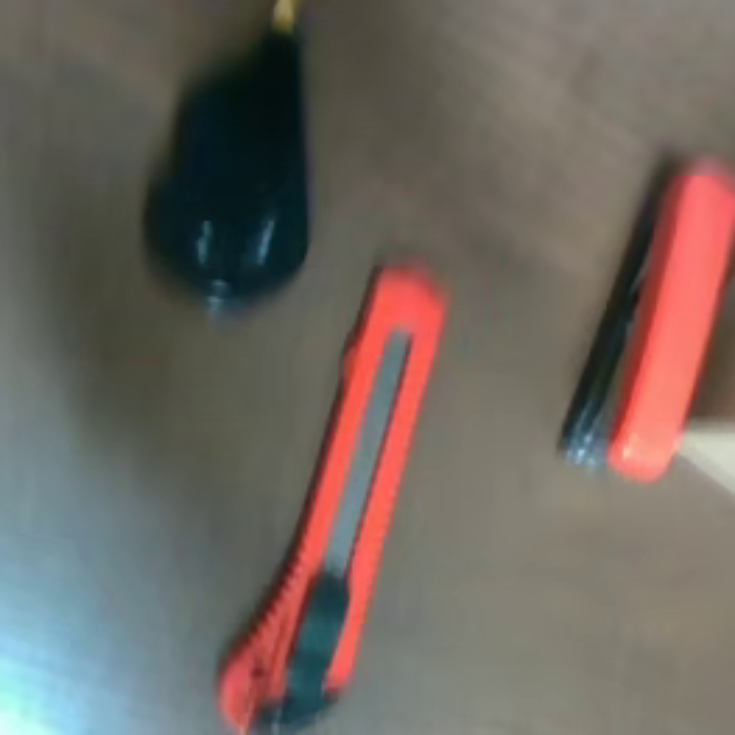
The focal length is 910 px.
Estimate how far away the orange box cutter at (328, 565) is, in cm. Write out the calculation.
Real size ~ 14.6 cm
Edge pixels: (264, 733), (435, 290)
Size in pixels = sqrt((435 - 264)**2 + (733 - 290)**2) = 475 px
Depth = focal length * real size / size in pixels = 910 * 14.6 / 475 = 28.0 cm
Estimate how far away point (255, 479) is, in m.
0.277
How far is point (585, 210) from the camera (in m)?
0.313
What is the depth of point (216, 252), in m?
0.253
